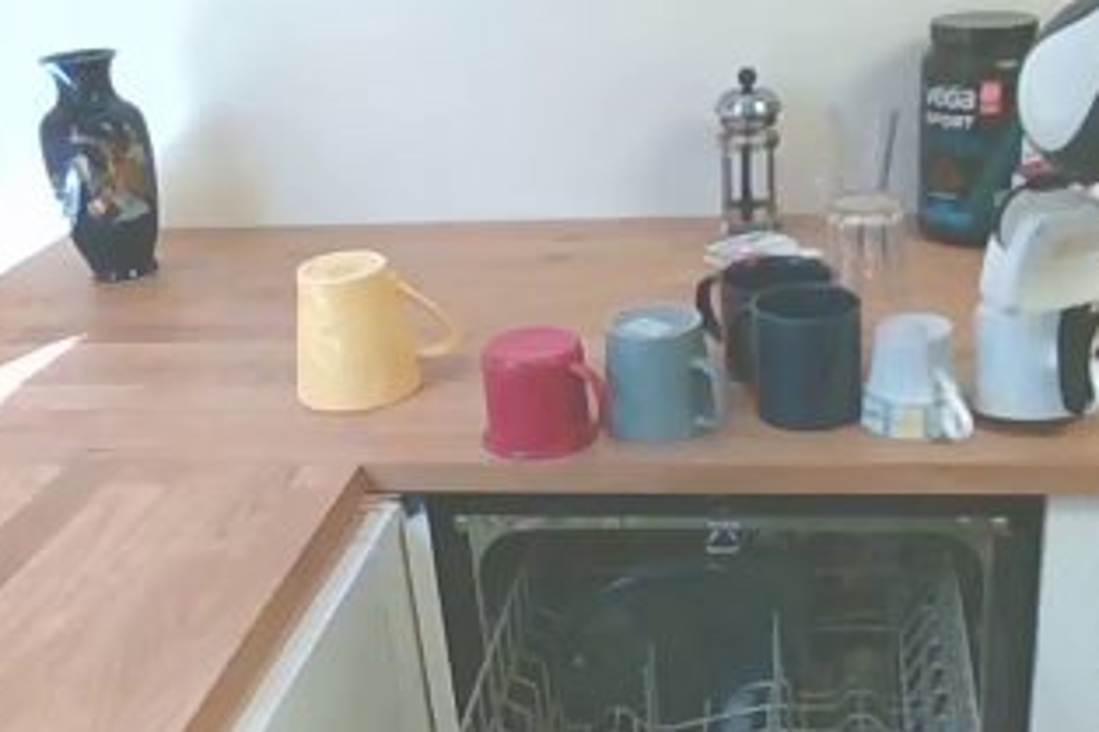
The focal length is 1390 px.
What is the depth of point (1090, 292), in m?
0.942
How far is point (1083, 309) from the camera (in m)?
0.960
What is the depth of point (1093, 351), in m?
0.980
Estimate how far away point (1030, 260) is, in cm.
90.9
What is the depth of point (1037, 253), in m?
0.908
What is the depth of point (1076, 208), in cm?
91.0
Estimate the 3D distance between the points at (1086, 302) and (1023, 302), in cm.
5.5
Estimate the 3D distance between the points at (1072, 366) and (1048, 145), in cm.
26.2
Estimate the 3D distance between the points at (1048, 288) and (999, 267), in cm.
3.6
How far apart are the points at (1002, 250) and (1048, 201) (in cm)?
4.2
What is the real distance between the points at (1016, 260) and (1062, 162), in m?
0.131
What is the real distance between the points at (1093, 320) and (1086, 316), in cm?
0.7
